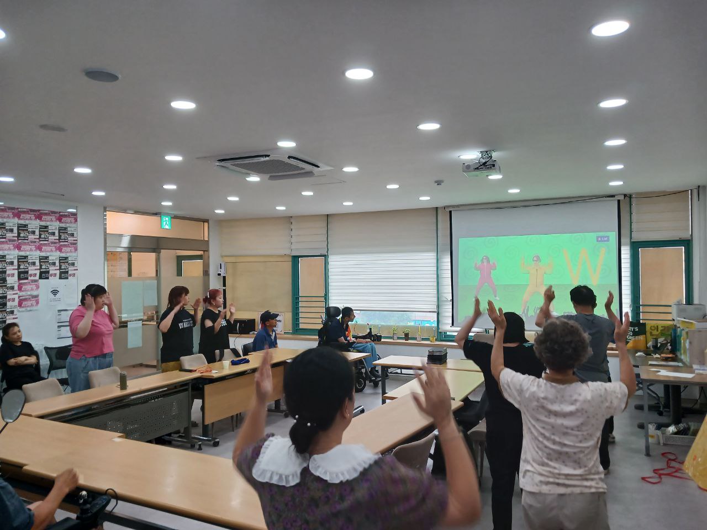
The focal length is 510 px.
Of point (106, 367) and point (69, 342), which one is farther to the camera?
point (69, 342)

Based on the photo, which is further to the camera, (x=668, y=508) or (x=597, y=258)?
(x=597, y=258)

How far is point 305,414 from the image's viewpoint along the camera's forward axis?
1.13 m

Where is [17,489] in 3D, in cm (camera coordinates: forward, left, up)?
(280, 183, -122)

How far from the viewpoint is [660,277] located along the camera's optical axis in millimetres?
7742

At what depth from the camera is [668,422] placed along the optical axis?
591cm

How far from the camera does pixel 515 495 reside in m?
4.12

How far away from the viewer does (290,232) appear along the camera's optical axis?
10227 mm

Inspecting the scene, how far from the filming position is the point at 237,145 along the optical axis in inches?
177

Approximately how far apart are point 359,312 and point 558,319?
7.77 meters

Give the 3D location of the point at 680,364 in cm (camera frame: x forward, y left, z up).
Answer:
(589, -374, -113)

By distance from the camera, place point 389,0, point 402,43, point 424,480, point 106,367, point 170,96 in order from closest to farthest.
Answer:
point 424,480, point 389,0, point 402,43, point 170,96, point 106,367

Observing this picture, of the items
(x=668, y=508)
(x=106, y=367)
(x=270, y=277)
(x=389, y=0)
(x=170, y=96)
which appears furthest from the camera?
(x=270, y=277)

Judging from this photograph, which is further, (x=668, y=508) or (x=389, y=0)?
(x=668, y=508)

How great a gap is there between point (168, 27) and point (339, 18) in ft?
2.59

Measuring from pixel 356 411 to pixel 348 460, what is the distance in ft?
18.2

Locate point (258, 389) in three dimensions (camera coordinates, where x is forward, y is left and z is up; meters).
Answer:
(1.38, 0.25, -0.33)

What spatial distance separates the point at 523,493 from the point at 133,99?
3.16 metres

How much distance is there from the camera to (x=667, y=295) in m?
7.70

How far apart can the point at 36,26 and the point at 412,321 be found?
7716mm

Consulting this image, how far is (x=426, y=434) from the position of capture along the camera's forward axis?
3.75 meters

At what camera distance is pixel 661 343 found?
6.68 meters

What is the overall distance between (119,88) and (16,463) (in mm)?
2179
